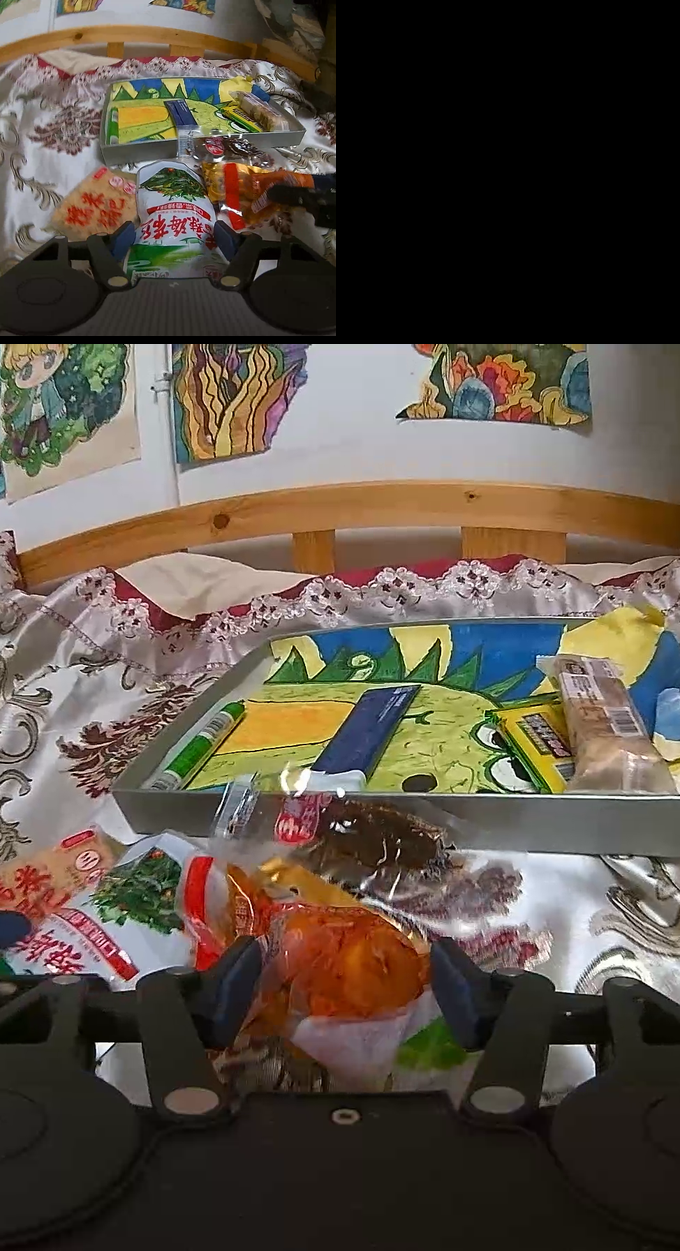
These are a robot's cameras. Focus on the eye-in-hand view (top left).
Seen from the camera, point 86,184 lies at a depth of 19 cm.
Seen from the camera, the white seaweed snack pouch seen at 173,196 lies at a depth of 16 cm.
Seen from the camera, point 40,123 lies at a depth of 32 cm.
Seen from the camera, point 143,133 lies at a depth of 30 cm.
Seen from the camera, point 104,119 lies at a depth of 29 cm.
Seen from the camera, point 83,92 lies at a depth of 41 cm.
